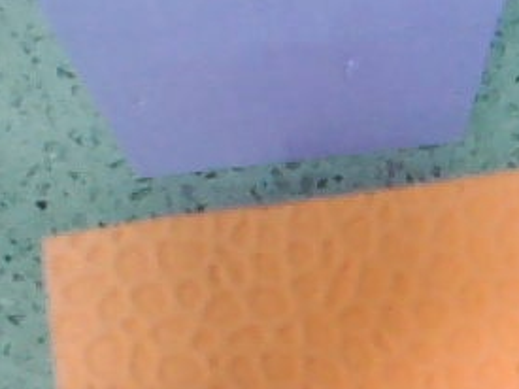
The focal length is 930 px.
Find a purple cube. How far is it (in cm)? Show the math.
Position in the image: (242, 17)
Opposite edges: (51, 25), (495, 25)
Apparent span = 495 - 51 = 444 px
True span ≈ 5.5 cm
Depth = focal length · true span / apparent span = 930 · 5.5 / 444 = 11.5 cm
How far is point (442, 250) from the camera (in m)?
0.090
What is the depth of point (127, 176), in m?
0.155
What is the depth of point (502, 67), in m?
0.160
